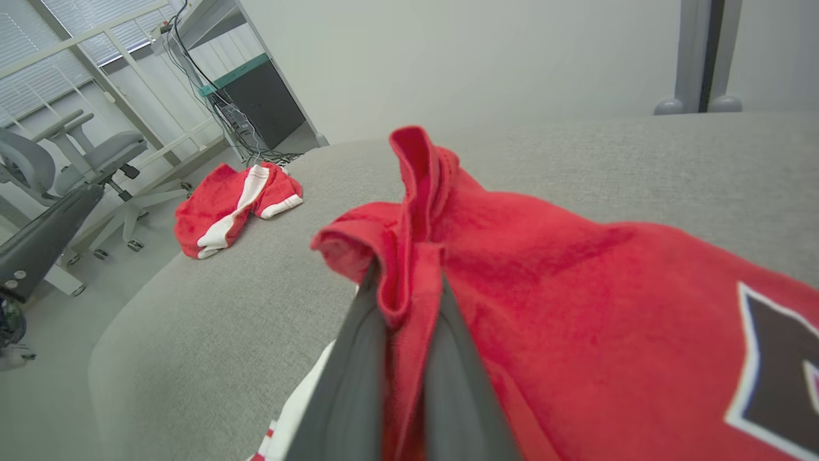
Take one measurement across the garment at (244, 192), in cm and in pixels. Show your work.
Actual size ≈ 16.8 cm
Edges: (175, 234), (283, 170)
Size in pixels = √((283 − 175)² + (234 − 170)²) = 126 px
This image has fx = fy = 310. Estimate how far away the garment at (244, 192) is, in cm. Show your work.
Distance = focal length × actual size ÷ size in pixels = 310 × 16.8 ÷ 126 = 41.3 cm
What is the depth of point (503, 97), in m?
0.635
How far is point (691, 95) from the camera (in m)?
0.461
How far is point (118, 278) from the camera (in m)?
1.633
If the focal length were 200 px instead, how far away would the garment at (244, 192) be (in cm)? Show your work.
Distance = focal length × actual size ÷ size in pixels = 200 × 16.8 ÷ 126 = 26.7 cm
